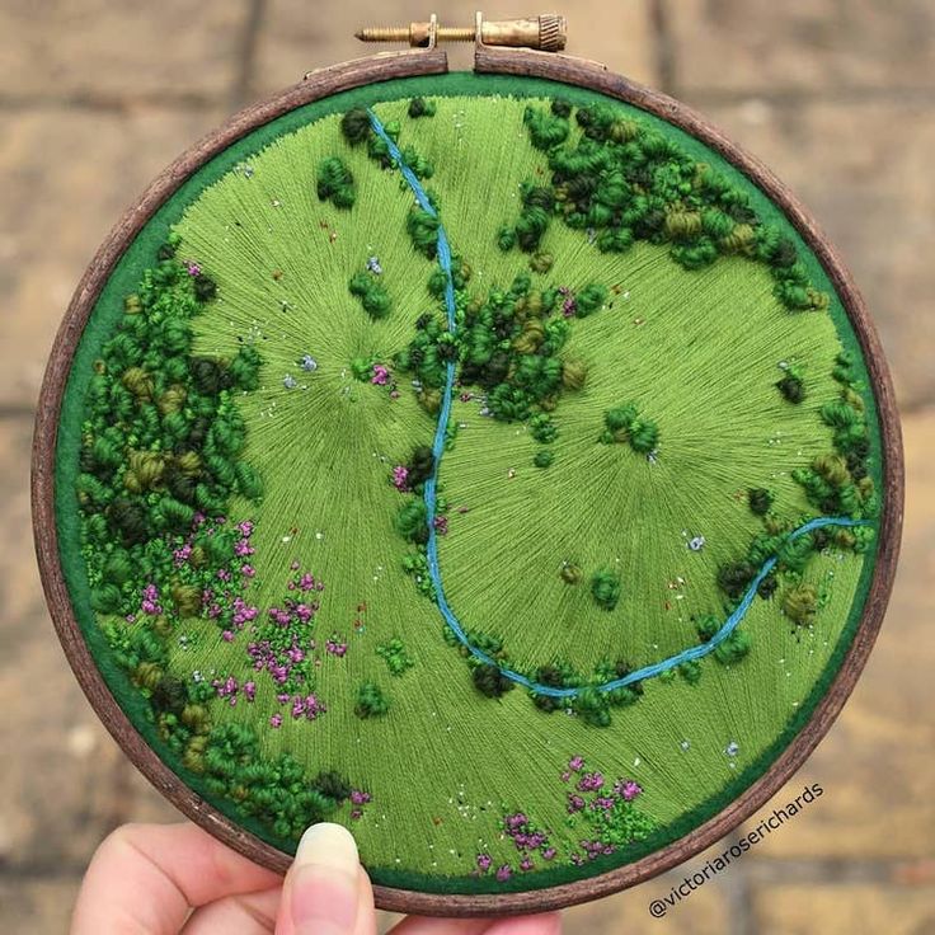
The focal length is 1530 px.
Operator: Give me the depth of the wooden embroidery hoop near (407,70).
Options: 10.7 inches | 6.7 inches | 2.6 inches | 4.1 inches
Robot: 10.7 inches
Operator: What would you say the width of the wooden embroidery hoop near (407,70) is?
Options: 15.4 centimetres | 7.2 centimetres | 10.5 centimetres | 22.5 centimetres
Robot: 15.4 centimetres
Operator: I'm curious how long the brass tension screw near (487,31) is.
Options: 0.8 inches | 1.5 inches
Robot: 1.5 inches
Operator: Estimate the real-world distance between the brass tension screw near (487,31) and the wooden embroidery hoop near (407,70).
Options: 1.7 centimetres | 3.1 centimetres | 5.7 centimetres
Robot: 1.7 centimetres
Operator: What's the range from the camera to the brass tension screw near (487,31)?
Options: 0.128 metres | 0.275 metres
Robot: 0.275 metres
